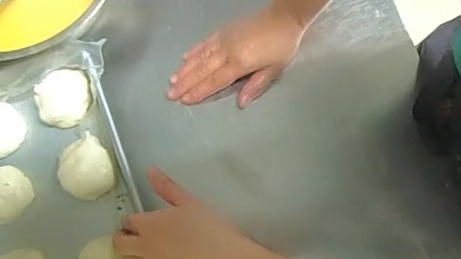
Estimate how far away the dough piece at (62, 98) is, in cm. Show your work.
Edge pixels: (62, 69), (62, 128)
Physical size ~ 6.9 cm
Size in the image = 128 - 69 = 59 px
Focal length ~ 430 px
Distance from the camera = focal length * physical size / size in the image = 430 * 6.9 / 59 = 50.3 cm
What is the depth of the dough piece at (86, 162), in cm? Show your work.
Edge pixels: (67, 147), (104, 194)
Physical size ~ 6.7 cm
Size in the image = sqrt((104 - 67)**2 + (194 - 147)**2) = 60 px
Distance from the camera = focal length * physical size / size in the image = 430 * 6.7 / 60 = 48.0 cm
